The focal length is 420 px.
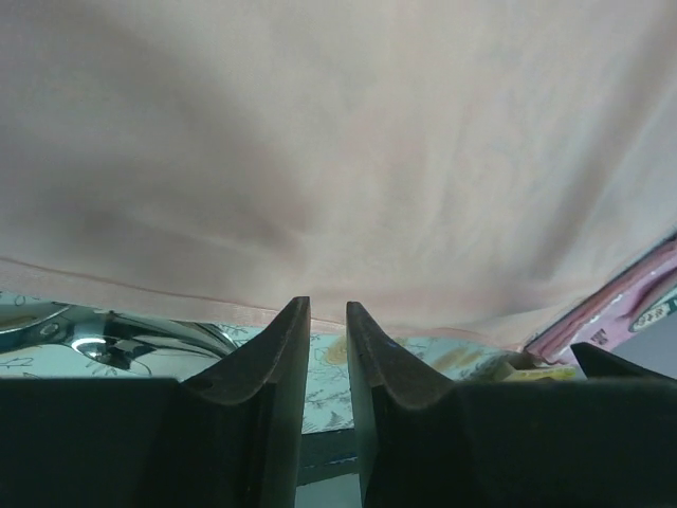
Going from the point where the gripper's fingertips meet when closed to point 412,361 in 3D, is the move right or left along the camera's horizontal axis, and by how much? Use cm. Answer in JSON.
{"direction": "right", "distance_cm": 1.9}

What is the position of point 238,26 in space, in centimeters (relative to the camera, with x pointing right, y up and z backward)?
(-2.3, 5.7, -10.2)

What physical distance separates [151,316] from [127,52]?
0.333 feet

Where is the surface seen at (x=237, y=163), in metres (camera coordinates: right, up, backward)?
(-0.029, 0.029, -0.130)

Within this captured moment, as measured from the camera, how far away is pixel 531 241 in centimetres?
26.8

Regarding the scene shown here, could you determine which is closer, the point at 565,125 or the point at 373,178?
the point at 373,178

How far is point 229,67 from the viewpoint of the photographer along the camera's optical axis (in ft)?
0.352

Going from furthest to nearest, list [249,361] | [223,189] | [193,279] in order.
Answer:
[193,279]
[223,189]
[249,361]

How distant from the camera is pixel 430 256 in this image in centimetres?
22.4

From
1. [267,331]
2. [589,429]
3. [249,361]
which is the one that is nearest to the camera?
[589,429]

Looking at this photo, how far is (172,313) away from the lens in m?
0.167

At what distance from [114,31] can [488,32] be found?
11.2 centimetres

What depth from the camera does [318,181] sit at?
0.150 m

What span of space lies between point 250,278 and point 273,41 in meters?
0.094

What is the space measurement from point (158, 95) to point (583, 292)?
0.427m

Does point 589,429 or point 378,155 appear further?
point 378,155

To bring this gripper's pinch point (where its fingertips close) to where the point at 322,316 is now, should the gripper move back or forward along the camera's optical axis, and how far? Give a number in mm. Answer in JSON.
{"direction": "forward", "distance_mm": 70}

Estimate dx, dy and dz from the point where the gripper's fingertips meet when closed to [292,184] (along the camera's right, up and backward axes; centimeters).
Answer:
(-1.2, 4.4, 0.4)

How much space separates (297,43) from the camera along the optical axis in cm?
11.1

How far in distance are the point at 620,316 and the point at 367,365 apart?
0.585 meters

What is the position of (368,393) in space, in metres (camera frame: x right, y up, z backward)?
(0.006, -0.022, -0.067)

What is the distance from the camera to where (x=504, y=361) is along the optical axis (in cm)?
46.9

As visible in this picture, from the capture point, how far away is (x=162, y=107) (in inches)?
4.24

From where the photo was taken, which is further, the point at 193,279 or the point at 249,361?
the point at 193,279

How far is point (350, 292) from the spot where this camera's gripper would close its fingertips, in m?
0.067

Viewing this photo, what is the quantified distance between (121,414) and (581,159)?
24.9 cm

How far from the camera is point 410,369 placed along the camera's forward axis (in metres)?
0.083
